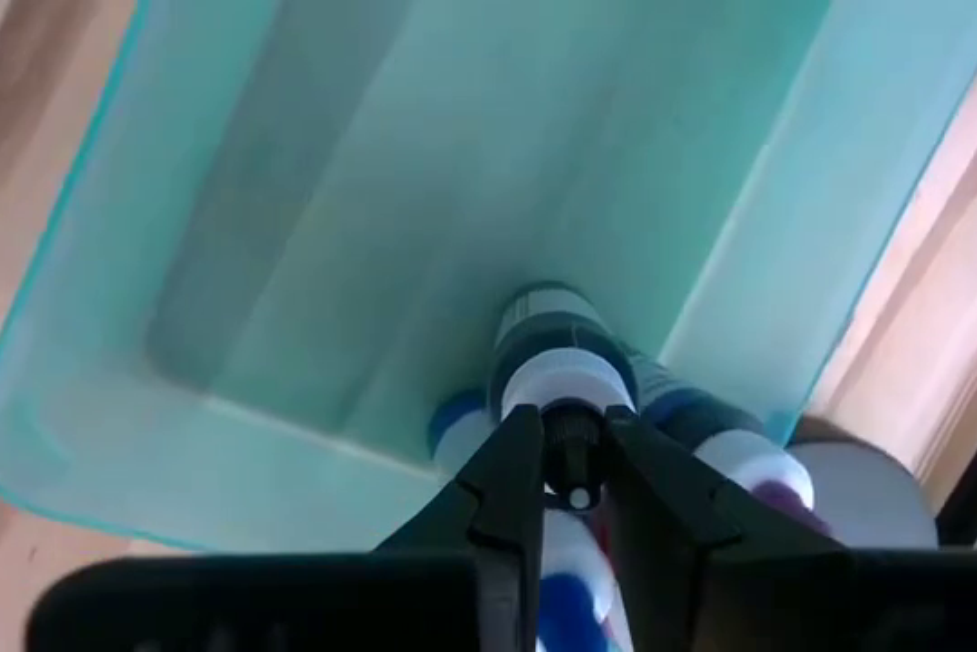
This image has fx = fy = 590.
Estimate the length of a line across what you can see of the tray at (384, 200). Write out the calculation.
Real span ≈ 29.7 cm
Edges: (28, 275), (869, 275)
Span in the image = 869 - 28 = 841 px
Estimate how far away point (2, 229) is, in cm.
16.2
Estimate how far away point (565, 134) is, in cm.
19.8
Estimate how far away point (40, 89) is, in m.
0.158
